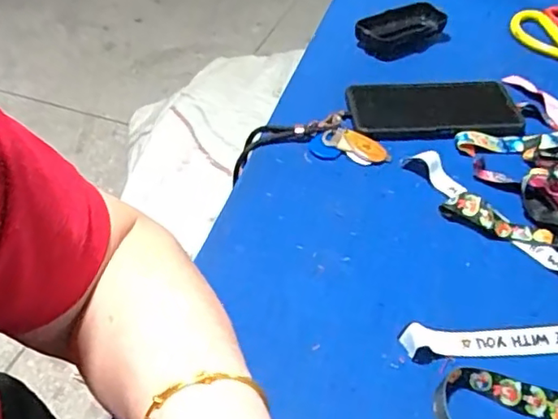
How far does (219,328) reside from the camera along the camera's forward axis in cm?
31.8

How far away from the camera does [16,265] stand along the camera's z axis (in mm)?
303

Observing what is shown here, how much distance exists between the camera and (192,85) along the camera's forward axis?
139.9cm

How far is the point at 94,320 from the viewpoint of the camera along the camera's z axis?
12.99 inches

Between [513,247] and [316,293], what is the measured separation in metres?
0.166

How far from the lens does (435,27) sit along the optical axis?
2.195ft

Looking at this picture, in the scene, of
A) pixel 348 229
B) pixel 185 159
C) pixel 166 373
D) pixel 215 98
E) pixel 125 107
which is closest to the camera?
pixel 166 373

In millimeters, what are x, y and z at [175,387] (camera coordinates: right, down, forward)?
(-51, 88, 280)

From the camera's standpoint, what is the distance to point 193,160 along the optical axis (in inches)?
46.30

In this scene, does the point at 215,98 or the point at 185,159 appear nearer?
the point at 185,159

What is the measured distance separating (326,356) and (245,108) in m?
0.964

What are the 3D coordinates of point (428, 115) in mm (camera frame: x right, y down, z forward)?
(145, -92, 559)

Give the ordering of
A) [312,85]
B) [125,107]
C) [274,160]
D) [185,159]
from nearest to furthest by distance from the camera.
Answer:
[274,160], [312,85], [185,159], [125,107]

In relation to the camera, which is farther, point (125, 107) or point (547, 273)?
point (125, 107)

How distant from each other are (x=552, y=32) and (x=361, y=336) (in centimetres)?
47.9

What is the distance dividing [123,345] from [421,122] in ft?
1.195

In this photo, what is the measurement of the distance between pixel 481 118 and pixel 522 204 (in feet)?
0.355

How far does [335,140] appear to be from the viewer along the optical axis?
536 mm

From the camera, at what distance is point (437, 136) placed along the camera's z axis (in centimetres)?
54.9

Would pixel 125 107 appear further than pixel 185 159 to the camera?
Yes

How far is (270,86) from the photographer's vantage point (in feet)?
4.461

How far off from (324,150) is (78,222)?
263 millimetres

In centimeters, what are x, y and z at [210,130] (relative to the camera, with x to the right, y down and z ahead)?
(-14.4, -16.7, 119.2)
